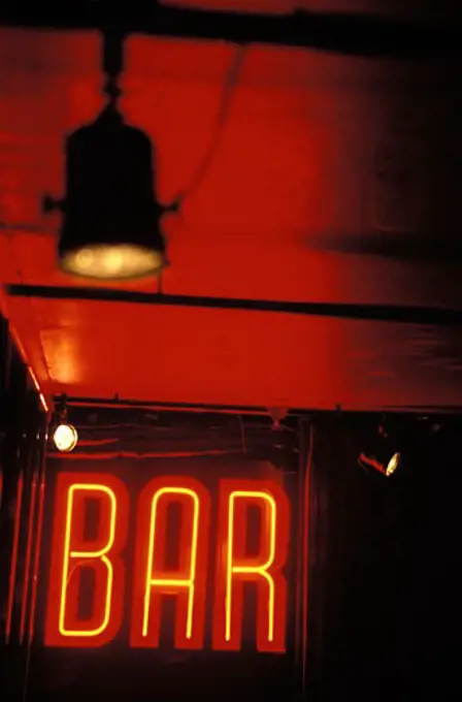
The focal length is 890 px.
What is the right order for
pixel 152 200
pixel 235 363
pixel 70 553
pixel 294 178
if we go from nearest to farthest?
pixel 152 200
pixel 294 178
pixel 235 363
pixel 70 553

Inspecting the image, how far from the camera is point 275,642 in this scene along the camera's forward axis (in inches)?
258

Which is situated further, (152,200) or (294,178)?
(294,178)

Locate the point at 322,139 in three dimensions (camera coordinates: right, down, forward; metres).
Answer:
(0.27, -0.62, 2.62)

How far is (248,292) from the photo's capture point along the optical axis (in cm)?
393

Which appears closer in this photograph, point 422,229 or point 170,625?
point 422,229

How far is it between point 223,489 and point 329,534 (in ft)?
2.82

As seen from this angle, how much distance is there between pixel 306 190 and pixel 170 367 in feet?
8.49

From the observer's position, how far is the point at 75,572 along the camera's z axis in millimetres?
6430

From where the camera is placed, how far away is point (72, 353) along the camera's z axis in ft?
16.8

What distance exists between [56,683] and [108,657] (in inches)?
16.0

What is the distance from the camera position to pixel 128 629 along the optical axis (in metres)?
6.47

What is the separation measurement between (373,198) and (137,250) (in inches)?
47.5

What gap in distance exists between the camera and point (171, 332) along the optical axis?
4.58 metres

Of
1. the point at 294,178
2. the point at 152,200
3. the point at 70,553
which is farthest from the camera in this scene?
the point at 70,553

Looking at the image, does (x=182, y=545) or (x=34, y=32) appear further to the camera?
(x=182, y=545)

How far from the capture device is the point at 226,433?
6.87 metres

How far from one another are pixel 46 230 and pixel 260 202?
79 cm

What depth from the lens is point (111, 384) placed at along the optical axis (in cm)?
601

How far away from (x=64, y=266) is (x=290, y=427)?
16.2 feet

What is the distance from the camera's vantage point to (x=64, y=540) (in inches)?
254

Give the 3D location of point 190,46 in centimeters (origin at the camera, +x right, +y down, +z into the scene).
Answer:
(-10, -74, 216)

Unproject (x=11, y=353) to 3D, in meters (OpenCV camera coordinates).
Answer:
(-1.17, 0.01, 4.77)
